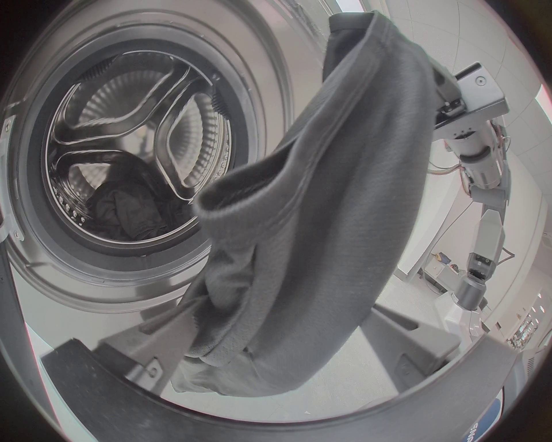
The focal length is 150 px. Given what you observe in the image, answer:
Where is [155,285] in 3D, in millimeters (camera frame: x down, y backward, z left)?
(109, -196, 200)

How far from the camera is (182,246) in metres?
0.238

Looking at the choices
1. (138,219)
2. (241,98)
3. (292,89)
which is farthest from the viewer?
(138,219)

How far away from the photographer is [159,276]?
0.644ft

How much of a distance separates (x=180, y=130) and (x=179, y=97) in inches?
3.67

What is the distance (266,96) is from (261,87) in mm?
16

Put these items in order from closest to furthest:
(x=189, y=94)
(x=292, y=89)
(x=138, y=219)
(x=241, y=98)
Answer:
(x=241, y=98)
(x=292, y=89)
(x=138, y=219)
(x=189, y=94)

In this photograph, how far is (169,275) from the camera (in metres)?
0.211

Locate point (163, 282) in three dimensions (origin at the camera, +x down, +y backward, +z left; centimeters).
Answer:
(10.5, -20.6, 19.0)

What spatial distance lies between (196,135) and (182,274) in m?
0.408

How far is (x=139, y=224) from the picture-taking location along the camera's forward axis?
21.9cm

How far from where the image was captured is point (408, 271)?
128.0 centimetres

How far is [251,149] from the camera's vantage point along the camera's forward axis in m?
0.208

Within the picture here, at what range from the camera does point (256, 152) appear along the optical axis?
21.7 cm

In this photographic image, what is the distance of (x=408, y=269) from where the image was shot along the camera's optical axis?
1290mm

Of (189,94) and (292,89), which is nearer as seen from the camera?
(292,89)

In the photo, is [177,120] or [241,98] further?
[177,120]

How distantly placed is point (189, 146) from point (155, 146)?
119mm

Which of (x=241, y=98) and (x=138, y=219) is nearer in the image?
(x=241, y=98)

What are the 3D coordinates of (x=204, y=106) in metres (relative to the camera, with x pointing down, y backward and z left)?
(-0.346, -0.360, 0.214)

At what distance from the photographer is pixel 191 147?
40.4cm

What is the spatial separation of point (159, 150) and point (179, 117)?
0.103m

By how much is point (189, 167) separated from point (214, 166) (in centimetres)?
8.7
